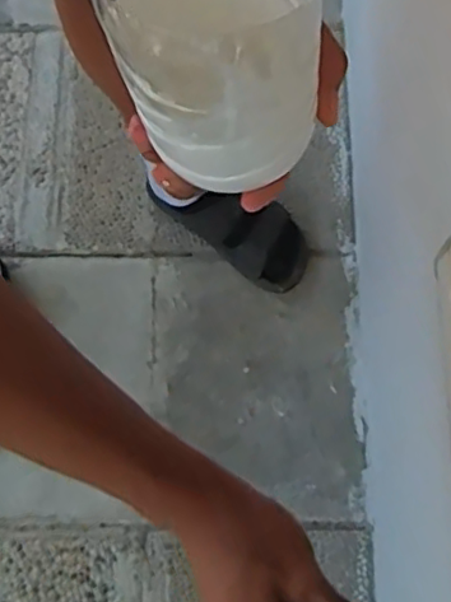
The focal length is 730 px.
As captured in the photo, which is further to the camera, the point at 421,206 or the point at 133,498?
the point at 421,206

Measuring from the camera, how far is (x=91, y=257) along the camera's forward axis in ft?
3.748

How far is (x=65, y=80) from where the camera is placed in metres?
1.239

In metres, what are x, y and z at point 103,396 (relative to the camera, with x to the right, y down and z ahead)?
(-0.066, 0.052, 0.404)

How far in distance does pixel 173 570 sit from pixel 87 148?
26.09 inches

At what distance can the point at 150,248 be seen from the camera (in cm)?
114.7

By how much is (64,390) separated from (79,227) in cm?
79.6

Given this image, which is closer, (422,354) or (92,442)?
(92,442)

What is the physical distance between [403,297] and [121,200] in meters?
0.466

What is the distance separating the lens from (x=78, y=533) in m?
1.026

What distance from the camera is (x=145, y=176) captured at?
1172 mm

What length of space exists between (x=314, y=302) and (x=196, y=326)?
0.182m

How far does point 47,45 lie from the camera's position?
49.60 inches

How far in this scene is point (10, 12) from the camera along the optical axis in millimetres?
1273

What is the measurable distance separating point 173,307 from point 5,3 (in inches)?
24.85

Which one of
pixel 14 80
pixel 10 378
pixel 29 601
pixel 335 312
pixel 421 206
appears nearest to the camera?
pixel 10 378

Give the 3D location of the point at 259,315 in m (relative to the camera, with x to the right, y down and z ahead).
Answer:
(0.051, 0.021, 1.110)

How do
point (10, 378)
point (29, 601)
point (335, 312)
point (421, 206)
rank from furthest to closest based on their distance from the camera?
1. point (335, 312)
2. point (29, 601)
3. point (421, 206)
4. point (10, 378)

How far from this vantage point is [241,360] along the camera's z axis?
1093 millimetres

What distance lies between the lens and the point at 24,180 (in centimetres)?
117.8

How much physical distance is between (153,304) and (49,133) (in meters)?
0.347

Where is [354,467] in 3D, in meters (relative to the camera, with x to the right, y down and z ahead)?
(0.182, 0.234, 1.031)
